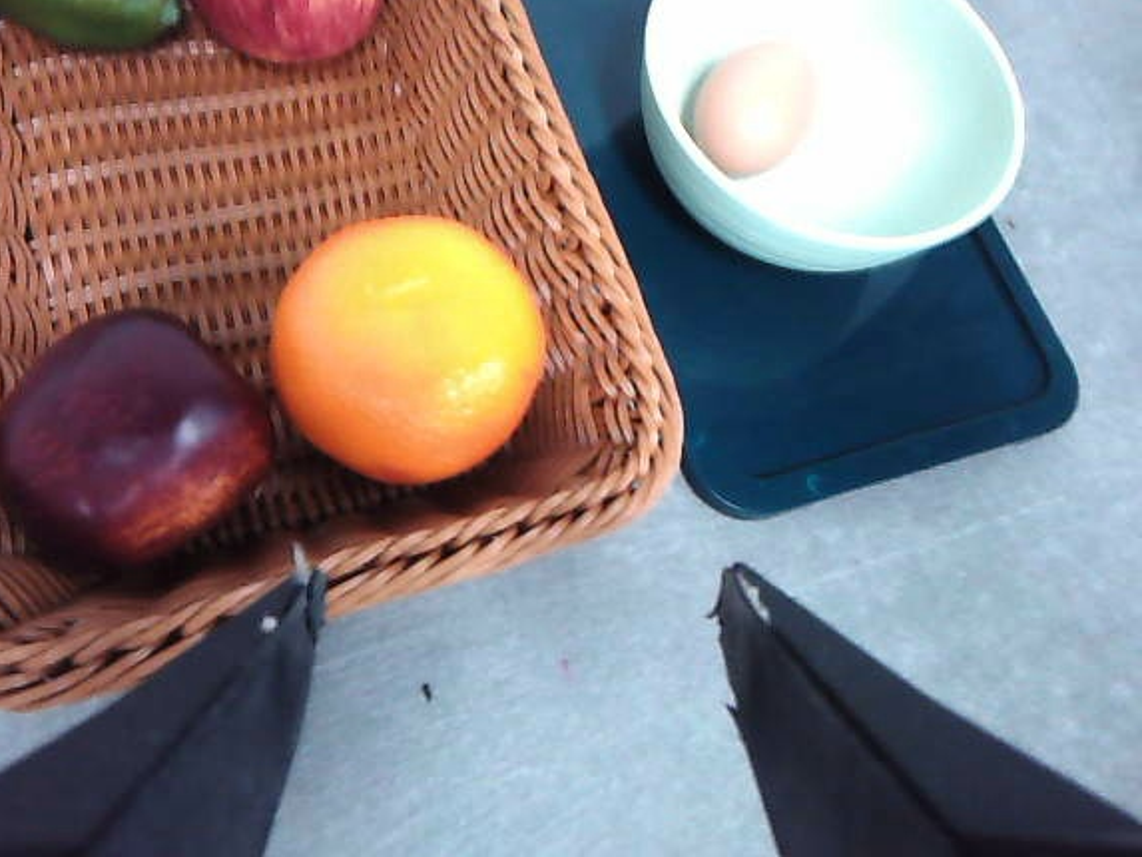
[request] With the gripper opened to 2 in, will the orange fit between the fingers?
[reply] no
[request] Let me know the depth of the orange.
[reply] 9.3 in
